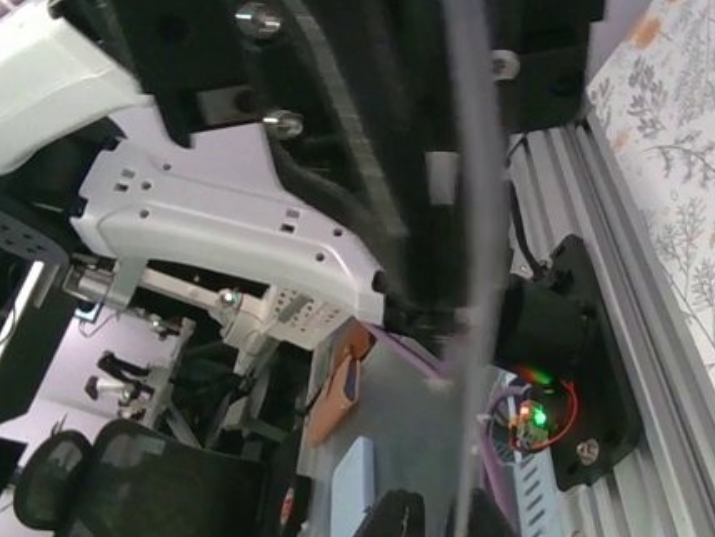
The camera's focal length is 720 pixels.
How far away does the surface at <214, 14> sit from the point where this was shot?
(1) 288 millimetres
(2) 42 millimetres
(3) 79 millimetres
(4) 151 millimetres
4
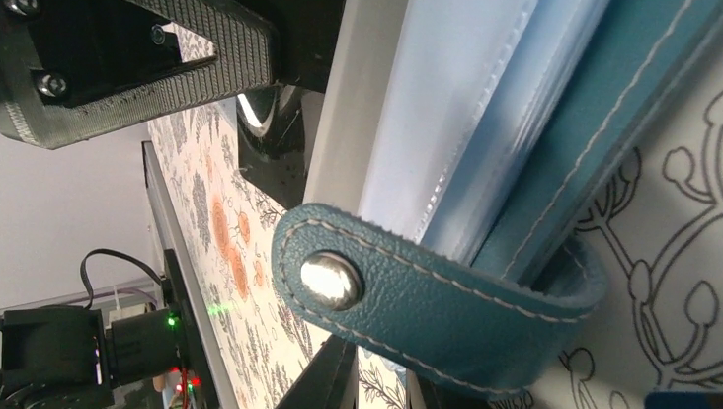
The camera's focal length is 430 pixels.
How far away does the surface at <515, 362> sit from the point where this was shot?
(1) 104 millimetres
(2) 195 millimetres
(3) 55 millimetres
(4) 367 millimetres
3
